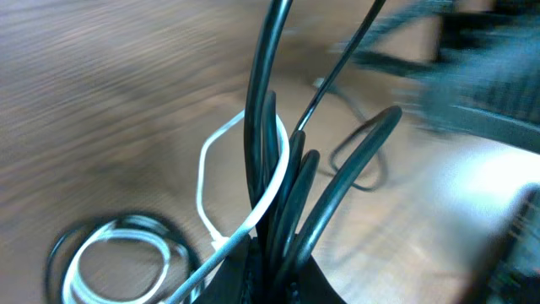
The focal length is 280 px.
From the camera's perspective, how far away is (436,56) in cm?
17.9

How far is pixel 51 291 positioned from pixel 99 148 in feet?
0.438

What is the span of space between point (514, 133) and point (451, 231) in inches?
12.93

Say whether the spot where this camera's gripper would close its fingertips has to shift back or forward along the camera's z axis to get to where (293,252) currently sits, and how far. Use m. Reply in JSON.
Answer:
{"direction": "back", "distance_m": 0.019}

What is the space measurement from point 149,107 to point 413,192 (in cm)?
35.5

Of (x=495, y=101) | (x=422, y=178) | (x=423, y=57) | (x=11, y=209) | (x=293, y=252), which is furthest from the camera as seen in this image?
(x=423, y=57)

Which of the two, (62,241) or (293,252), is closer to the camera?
(293,252)

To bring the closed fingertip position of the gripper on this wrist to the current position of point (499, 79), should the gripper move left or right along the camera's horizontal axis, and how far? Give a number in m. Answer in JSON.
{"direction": "right", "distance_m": 0.084}

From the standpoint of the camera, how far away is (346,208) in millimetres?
337

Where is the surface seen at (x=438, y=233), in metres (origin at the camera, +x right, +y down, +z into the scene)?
(0.222, 0.108, 0.363)

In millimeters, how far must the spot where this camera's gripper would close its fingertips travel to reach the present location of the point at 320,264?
236

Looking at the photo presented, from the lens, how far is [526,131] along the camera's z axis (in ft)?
0.335

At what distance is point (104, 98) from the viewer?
0.299 m

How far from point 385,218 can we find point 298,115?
17.3cm

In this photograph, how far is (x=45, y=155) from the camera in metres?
0.265

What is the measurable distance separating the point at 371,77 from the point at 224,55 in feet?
0.742

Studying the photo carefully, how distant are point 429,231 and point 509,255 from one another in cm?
11.7

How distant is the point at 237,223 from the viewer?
29.5 centimetres

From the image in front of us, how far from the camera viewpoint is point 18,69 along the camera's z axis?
0.284 meters

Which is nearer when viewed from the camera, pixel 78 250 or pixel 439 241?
pixel 78 250

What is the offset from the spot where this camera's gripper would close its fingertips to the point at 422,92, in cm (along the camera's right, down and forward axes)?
(5.8, -5.6, 0.8)

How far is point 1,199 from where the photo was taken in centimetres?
24.5

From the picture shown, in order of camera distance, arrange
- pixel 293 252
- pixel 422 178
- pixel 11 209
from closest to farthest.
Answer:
pixel 293 252, pixel 11 209, pixel 422 178

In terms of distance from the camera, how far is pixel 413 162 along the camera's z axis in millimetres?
390

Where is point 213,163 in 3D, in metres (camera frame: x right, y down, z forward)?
(-0.066, 0.012, 0.309)

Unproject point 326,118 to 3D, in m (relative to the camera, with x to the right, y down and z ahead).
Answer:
(0.075, -0.046, 0.373)

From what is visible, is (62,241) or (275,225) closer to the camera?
(275,225)
